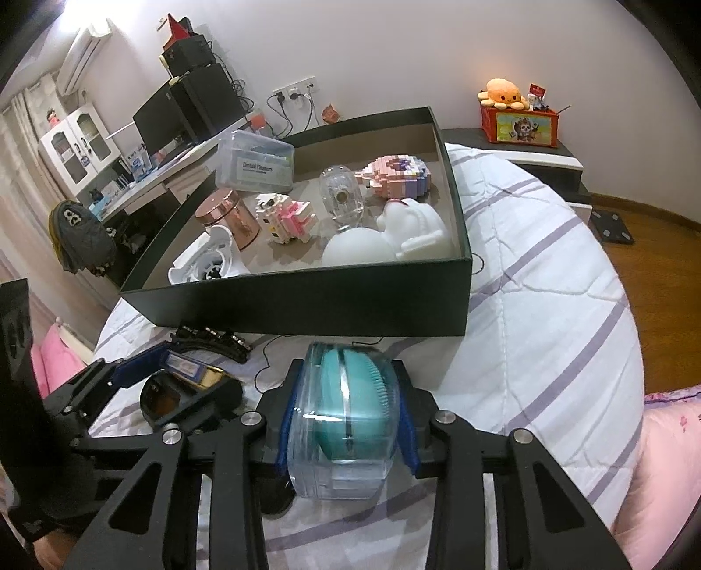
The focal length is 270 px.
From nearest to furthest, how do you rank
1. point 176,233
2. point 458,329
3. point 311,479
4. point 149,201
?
point 311,479 → point 458,329 → point 176,233 → point 149,201

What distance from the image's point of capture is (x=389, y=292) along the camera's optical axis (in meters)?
0.11

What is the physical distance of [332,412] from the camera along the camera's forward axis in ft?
0.28

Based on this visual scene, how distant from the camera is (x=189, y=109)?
85.7 cm

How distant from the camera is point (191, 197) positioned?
0.27 m

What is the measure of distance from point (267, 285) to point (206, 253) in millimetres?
89

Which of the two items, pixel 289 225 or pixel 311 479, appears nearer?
pixel 311 479

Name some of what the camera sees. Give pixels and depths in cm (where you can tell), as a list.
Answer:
- pink-and-purple brick model (398, 173): 19.6 cm
- clear glass bottle (342, 197)
- teal silicone brush (345, 411): 8.4 cm
- translucent lidded plastic container (256, 162): 24.0 cm
- white moulded figurine (415, 227): 12.2 cm

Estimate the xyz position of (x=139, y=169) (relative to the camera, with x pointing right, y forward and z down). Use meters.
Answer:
(-1.669, 1.521, -1.059)

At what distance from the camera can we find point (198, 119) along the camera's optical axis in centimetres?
90.9

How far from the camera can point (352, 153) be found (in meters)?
0.28

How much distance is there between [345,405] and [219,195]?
22.4 centimetres

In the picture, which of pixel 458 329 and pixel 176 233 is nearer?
pixel 458 329

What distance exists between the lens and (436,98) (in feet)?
3.05

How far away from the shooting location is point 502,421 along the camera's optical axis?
3.83 inches

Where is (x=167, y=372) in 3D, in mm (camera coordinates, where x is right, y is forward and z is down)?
(-124, 155, 50)

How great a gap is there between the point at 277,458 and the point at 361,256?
94 mm

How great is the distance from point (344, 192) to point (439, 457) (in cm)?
17.7
